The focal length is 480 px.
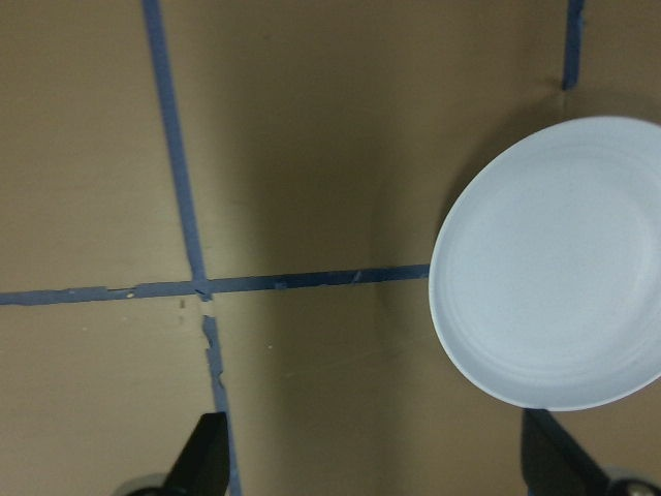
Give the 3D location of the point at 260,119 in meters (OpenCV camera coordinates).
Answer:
(-0.044, -0.080, 0.294)

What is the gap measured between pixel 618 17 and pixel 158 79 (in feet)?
0.91

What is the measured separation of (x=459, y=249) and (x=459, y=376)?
4.05 inches

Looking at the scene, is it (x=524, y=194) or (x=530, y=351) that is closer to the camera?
(x=524, y=194)

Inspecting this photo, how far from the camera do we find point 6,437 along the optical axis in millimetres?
352

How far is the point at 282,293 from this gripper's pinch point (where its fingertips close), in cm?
17.8

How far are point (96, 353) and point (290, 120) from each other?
0.692ft

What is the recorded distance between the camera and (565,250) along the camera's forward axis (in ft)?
1.08

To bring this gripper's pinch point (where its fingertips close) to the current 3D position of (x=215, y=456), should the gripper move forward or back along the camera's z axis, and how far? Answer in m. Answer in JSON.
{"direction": "back", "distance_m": 0.028}

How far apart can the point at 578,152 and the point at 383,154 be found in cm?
12.6

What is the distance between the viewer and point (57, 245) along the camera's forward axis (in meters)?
0.31

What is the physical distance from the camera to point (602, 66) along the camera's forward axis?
295mm

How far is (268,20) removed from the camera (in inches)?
10.90

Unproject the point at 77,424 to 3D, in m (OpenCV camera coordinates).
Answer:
(-0.188, 0.128, 0.352)

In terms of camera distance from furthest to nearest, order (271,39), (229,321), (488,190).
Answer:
1. (229,321)
2. (488,190)
3. (271,39)

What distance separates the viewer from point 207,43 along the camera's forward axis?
0.28 m

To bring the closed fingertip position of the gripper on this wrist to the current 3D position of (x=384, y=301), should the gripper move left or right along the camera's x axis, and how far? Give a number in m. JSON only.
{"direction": "right", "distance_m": 0.024}

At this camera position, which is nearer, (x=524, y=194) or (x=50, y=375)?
(x=524, y=194)

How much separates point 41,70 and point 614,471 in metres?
0.51

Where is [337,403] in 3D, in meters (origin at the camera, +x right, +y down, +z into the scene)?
(0.003, 0.115, 0.359)

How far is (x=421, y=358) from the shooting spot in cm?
35.1

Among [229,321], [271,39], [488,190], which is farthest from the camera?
[229,321]

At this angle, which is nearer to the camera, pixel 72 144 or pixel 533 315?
pixel 72 144

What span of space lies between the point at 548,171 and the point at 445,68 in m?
0.10

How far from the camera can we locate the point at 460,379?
1.177 ft

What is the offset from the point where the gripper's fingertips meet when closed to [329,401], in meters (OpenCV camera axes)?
(-0.015, 0.056, 0.198)

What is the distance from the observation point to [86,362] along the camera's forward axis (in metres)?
0.34
